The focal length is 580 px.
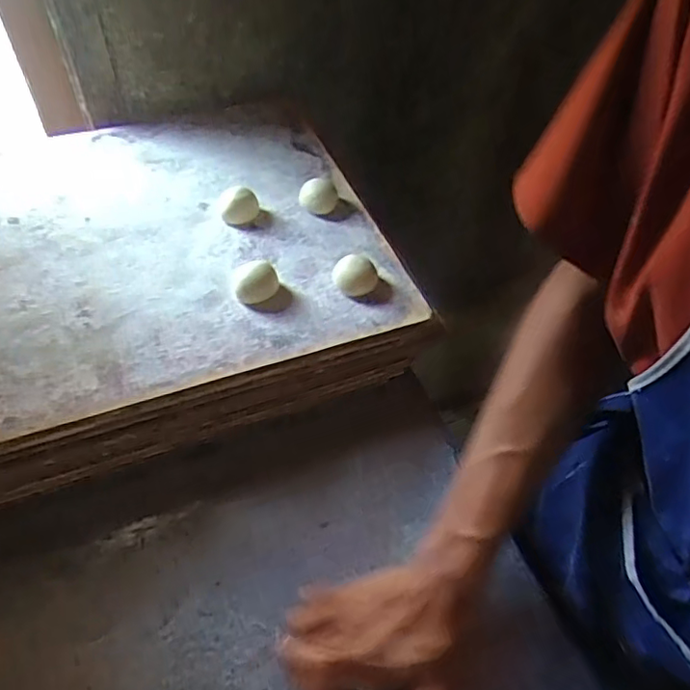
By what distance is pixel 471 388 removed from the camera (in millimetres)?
1571

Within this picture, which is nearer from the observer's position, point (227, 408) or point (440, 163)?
point (227, 408)

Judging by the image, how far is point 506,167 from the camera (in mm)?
1158

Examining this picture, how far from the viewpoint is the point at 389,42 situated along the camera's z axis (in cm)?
83.3

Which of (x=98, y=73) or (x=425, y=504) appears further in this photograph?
(x=98, y=73)

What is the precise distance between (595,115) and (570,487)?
331 millimetres

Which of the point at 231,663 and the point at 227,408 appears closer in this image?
the point at 231,663

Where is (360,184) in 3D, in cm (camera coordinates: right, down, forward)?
(2.7, -27.7, 100.2)

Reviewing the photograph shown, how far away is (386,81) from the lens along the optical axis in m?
0.88

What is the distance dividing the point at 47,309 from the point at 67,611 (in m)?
0.26

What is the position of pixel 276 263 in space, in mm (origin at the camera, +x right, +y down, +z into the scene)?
(-70, -82, 586)

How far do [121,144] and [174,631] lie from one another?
0.59 metres

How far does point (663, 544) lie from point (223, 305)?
1.351 feet

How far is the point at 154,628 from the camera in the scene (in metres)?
0.44

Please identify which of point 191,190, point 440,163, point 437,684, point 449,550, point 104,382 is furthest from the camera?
point 440,163

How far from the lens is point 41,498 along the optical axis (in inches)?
19.70

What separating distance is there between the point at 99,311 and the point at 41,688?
30.4cm

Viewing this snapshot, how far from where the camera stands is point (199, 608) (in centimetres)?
45.2

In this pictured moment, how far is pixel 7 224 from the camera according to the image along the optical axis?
62.0 cm

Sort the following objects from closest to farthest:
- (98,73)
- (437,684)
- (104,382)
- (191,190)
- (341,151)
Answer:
(437,684) → (104,382) → (191,190) → (98,73) → (341,151)

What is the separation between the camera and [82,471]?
506 millimetres

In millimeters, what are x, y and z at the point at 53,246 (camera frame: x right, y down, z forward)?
(-302, -102, 602)

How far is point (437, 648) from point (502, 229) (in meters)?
1.04
